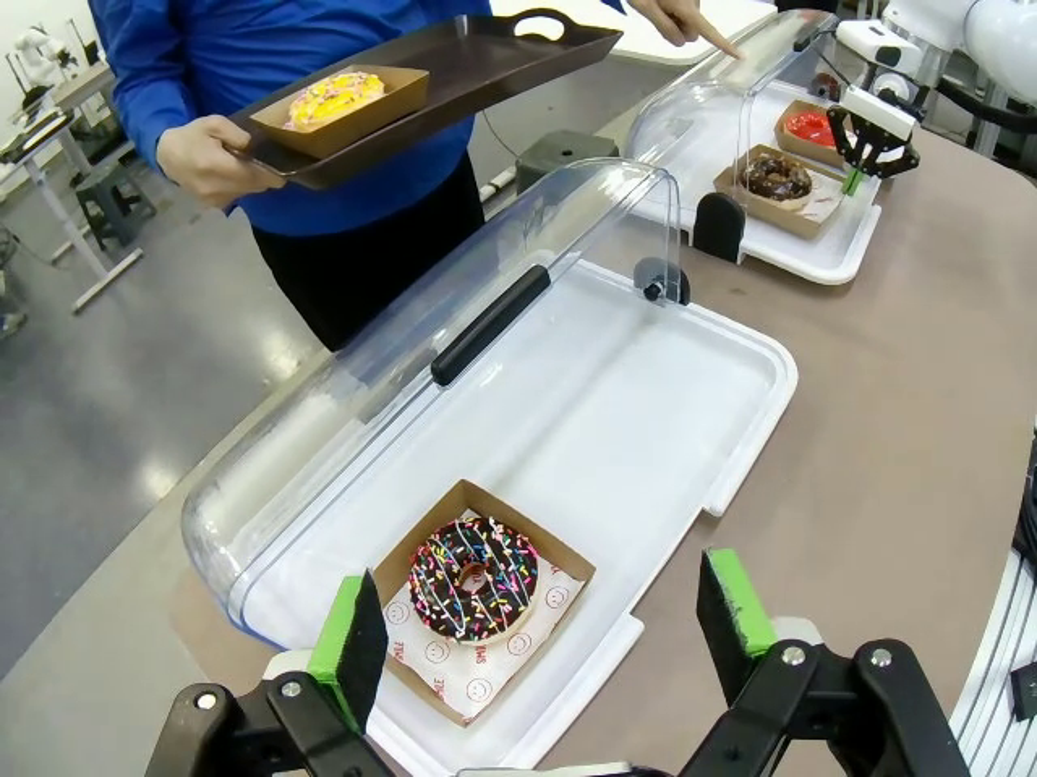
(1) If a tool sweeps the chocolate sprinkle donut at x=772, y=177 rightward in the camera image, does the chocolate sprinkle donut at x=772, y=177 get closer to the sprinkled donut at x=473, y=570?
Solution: no
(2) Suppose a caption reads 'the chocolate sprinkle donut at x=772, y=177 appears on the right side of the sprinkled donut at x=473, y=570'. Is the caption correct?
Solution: yes
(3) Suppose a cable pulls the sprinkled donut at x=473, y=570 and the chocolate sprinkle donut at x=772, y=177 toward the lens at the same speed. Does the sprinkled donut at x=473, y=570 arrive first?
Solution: yes
